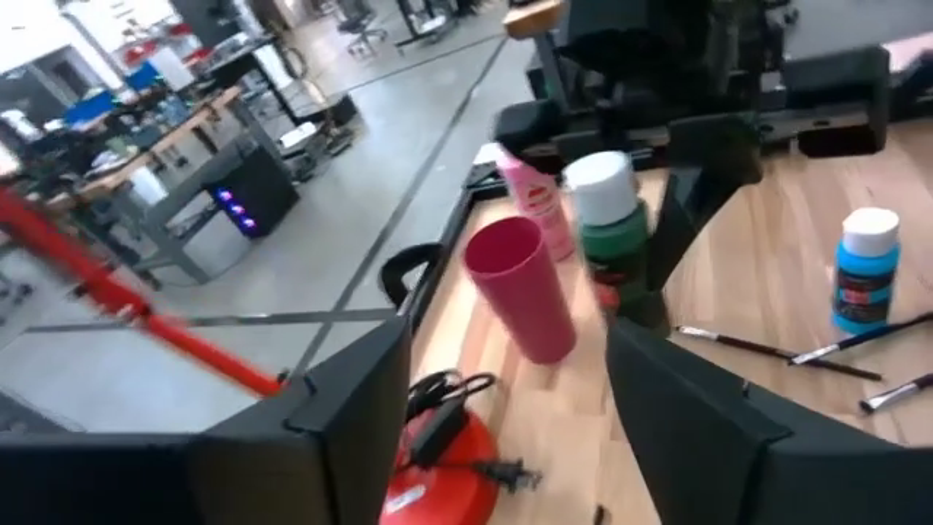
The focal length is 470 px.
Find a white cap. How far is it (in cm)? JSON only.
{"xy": [869, 225], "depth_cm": 30.4}
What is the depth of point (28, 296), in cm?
456.3
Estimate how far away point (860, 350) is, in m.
0.345
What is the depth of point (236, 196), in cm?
310.7
